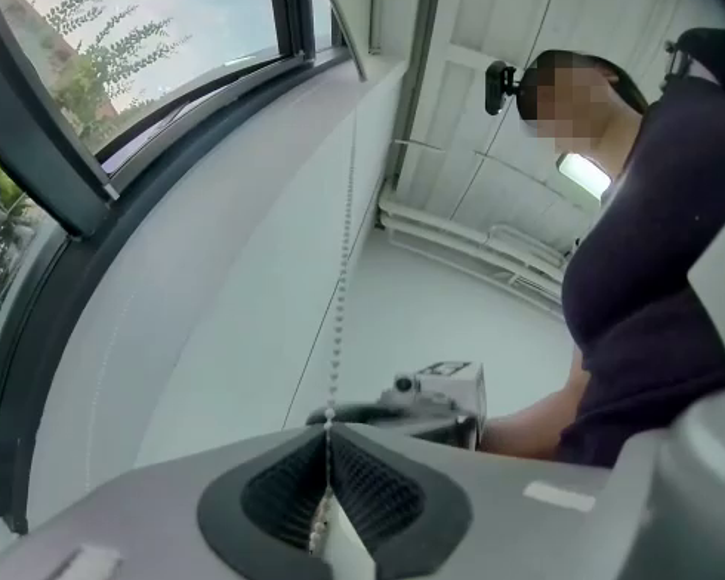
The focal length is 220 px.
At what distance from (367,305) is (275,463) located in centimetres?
185.3

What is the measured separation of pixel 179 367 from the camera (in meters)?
0.187

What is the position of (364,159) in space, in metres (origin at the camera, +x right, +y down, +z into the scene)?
(0.020, -0.510, 0.825)

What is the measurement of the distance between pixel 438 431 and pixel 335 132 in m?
0.525

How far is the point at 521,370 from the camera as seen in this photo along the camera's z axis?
191.0 cm

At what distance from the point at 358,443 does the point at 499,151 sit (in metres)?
2.139

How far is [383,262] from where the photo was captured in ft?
7.021

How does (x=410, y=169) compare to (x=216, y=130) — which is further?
(x=410, y=169)

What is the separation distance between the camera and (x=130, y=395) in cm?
15.3

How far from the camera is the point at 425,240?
88.61 inches

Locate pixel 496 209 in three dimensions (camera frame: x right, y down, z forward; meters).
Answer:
(1.243, -0.757, 1.941)

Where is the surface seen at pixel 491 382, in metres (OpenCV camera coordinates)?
(1.186, 0.793, 1.806)

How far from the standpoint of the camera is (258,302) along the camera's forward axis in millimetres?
342

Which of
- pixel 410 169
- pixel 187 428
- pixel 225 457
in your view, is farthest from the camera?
pixel 410 169

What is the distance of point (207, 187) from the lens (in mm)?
309

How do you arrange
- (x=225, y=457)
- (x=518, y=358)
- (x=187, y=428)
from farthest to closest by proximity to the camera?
(x=518, y=358), (x=187, y=428), (x=225, y=457)

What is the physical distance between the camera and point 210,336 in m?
0.234

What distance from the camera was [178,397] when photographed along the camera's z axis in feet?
0.622

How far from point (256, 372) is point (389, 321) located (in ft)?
5.046

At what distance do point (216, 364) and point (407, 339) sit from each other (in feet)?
5.611

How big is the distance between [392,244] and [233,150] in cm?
194.7

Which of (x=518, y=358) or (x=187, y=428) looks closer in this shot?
(x=187, y=428)

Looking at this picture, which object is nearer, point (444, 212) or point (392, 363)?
point (392, 363)
